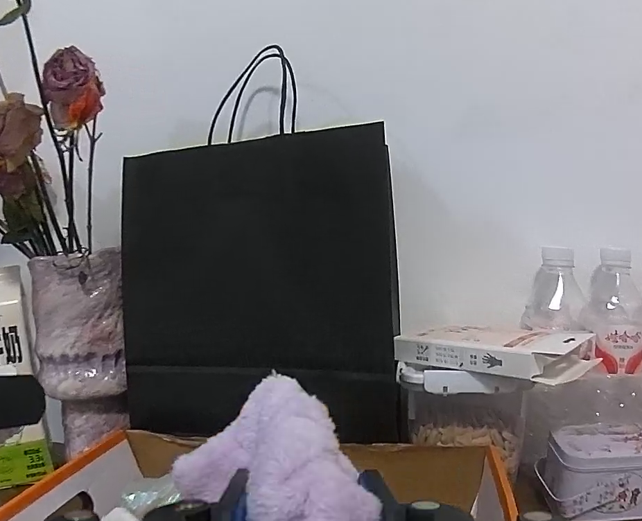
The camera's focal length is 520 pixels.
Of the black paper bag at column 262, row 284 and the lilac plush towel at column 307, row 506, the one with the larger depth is the black paper bag.
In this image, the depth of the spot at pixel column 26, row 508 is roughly 287 millimeters.
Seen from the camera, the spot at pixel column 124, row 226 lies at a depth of 464 millimeters.
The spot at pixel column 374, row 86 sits 520 millimeters from the camera.
